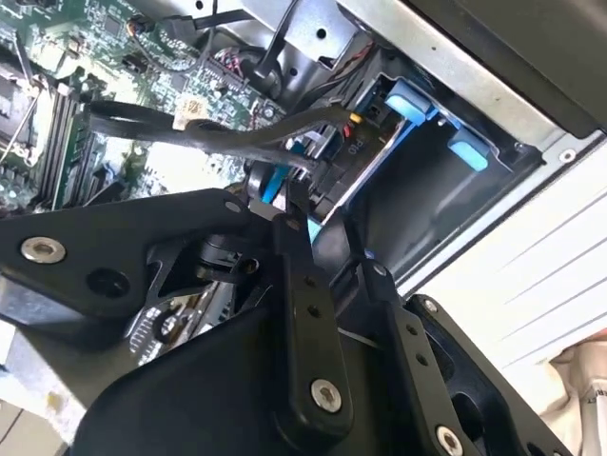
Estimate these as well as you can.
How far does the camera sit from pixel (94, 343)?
around 2.6 inches
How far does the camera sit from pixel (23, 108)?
around 12.8 inches
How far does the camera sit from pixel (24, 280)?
around 2.4 inches
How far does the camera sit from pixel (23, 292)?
around 2.4 inches
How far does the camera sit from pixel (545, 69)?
around 4.6 inches
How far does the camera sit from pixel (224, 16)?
around 9.6 inches
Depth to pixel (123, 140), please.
around 13.0 inches
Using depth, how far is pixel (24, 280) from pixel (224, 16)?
around 9.3 inches
